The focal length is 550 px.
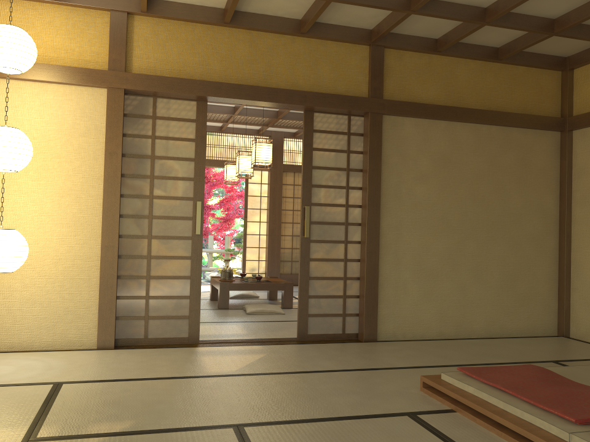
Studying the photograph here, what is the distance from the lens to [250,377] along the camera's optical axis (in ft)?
12.6

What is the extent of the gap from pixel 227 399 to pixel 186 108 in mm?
2765

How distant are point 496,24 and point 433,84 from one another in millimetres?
930

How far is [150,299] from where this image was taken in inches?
193

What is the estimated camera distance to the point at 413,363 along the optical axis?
4.39 meters

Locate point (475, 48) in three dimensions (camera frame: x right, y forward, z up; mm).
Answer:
(1871, 5612, 1788)

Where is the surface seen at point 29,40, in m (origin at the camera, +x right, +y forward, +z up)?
(-1.87, 3.84, 1.28)

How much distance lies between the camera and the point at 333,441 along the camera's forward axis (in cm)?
269

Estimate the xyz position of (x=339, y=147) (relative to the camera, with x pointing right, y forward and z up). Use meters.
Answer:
(0.44, 5.41, 0.74)

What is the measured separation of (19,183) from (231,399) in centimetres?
262

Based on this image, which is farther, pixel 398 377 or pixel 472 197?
pixel 472 197

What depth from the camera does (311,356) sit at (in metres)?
4.52

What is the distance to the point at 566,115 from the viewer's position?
588cm

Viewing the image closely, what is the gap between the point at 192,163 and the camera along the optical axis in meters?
5.01

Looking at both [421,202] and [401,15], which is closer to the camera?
[401,15]

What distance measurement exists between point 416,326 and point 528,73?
2982mm

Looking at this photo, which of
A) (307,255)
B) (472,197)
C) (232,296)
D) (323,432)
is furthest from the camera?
(232,296)

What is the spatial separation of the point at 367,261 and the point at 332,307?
1.90 ft

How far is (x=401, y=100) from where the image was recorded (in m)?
5.45

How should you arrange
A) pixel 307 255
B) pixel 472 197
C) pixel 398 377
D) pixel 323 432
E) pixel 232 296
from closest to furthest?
1. pixel 323 432
2. pixel 398 377
3. pixel 307 255
4. pixel 472 197
5. pixel 232 296

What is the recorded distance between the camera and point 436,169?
5.55 metres

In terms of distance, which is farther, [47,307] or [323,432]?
[47,307]

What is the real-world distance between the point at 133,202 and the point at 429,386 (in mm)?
2936
